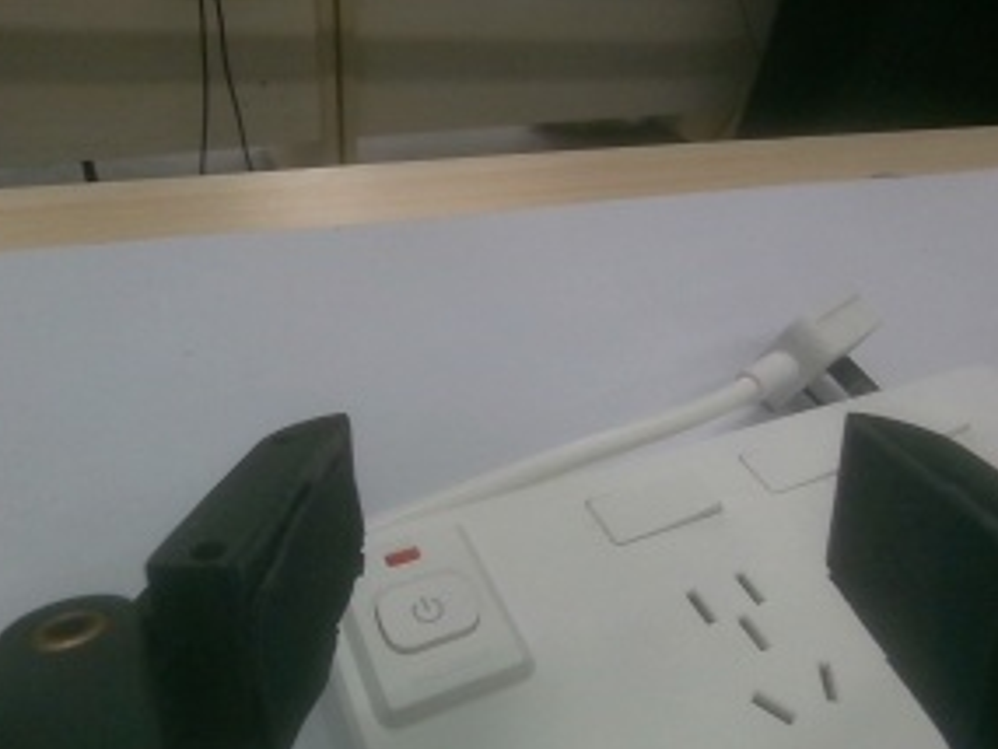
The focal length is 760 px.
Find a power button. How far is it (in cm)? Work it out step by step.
Location: (425, 607)
Endpoints: (384, 626), (474, 596)
Size in the image = sqrt((474 - 384)^2 + (626 - 596)^2) = 95 px
Real size ≈ 1.8 cm
Distance = focal length * real size / size in the image = 760 * 1.8 / 95 = 14.4 cm
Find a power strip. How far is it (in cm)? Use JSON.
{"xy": [618, 673], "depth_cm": 14.0}
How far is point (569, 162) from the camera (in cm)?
42.2
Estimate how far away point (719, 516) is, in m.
0.173
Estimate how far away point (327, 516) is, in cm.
8.8
